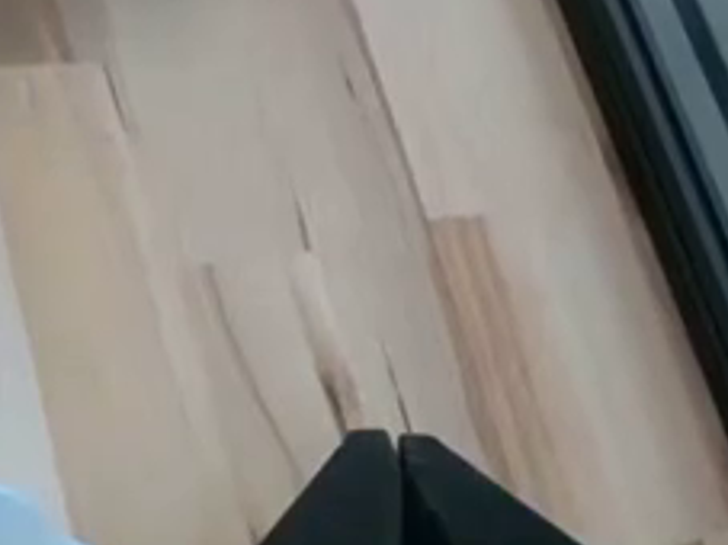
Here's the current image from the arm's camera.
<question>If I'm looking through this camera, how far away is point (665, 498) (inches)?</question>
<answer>That's 13.2 inches.</answer>
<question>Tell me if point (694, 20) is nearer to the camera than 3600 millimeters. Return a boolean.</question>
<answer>true</answer>
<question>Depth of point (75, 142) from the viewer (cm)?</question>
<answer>Approximately 27.5 centimeters.</answer>
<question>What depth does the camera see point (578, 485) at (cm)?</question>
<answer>31.9 centimeters.</answer>
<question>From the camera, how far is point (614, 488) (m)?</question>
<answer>Roughly 0.326 meters from the viewpoint.</answer>
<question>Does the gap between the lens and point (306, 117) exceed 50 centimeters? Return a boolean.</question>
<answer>false</answer>
